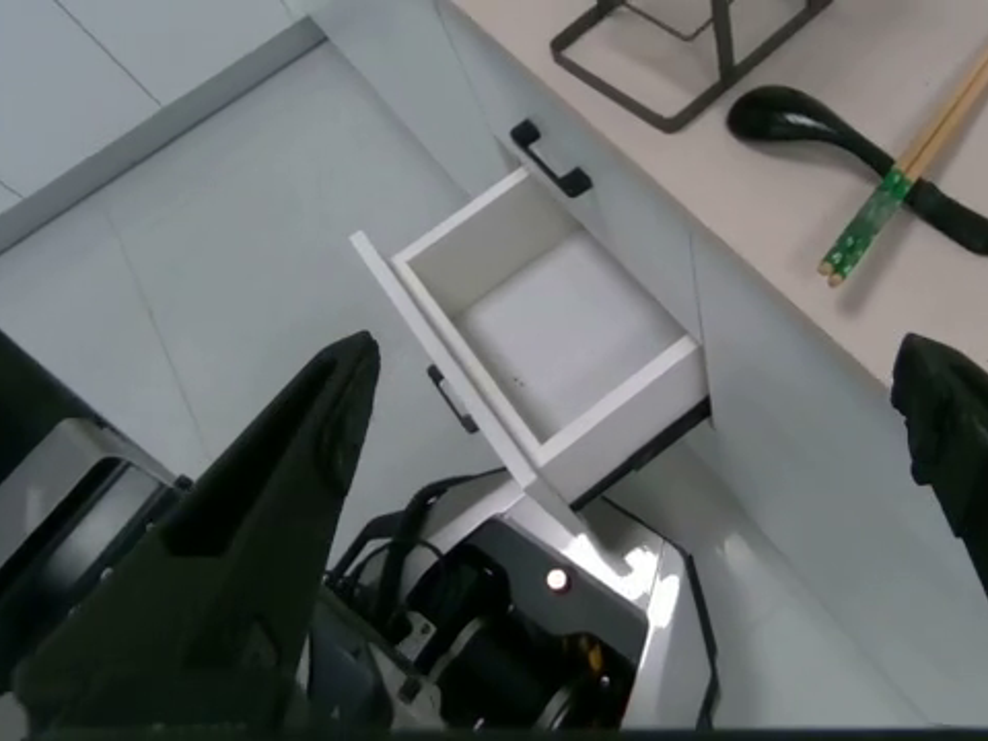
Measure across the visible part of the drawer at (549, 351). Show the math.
Actual size ≈ 34.3 cm
Edges: (433, 231), (642, 447)
Size in pixels = √((642 − 433)² + (447 − 231)²) = 301 px
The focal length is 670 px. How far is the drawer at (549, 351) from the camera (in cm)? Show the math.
Depth = focal length × actual size ÷ size in pixels = 670 × 34.3 ÷ 301 = 76.3 cm
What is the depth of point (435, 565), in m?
0.897
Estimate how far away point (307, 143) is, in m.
1.582
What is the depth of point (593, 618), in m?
0.834
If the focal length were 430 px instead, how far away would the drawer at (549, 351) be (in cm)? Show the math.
Depth = focal length × actual size ÷ size in pixels = 430 × 34.3 ÷ 301 = 49.0 cm
